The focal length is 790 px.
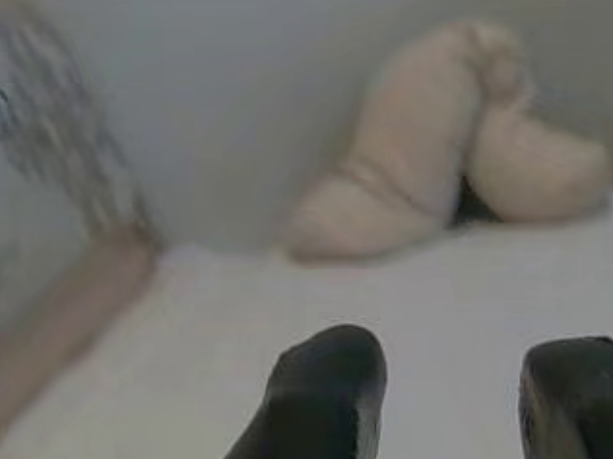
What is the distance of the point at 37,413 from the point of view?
2.577 feet

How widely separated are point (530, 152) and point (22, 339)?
69.5cm

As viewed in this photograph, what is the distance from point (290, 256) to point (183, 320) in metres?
0.255

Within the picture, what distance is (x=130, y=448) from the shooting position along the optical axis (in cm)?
67.2

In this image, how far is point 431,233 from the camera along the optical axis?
3.681 ft

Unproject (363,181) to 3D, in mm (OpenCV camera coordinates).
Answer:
(83, -67, 1140)

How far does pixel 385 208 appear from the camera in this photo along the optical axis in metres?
1.108

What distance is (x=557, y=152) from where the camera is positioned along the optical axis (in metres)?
1.086

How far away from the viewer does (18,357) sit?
34.03 inches

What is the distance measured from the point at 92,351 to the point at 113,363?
0.209 ft

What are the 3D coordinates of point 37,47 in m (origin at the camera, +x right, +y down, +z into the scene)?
(-0.385, -0.259, 1.210)

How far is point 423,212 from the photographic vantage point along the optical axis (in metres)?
1.121

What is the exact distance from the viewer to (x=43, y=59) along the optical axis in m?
1.217

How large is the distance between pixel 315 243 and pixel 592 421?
1047 mm

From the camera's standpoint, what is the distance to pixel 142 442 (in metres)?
0.677

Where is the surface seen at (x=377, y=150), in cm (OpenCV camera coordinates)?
(10.3, -11.2, 115.1)
